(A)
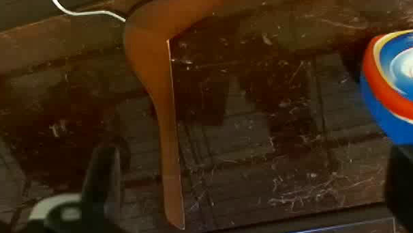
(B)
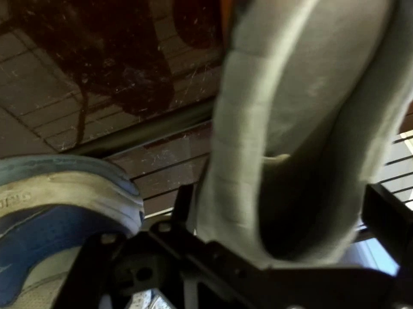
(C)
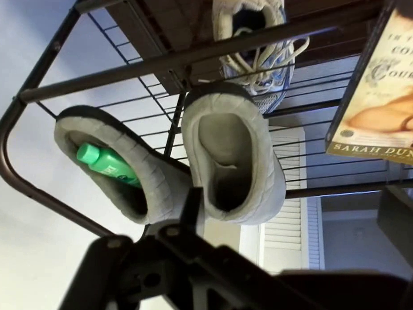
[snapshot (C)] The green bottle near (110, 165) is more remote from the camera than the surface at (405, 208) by 26cm.
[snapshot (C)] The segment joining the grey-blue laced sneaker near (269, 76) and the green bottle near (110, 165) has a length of 21cm.
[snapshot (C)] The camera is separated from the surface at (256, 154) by 34cm.
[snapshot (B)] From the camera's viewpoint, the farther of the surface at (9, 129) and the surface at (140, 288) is the surface at (9, 129).
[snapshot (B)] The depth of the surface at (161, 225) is 12cm.
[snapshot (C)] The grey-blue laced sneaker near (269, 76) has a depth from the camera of 38cm.
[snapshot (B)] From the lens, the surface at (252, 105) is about 13cm away.
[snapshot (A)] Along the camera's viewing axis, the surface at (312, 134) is 54cm out.
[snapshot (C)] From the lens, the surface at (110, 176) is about 41cm away.
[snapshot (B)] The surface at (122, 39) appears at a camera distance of 31cm.
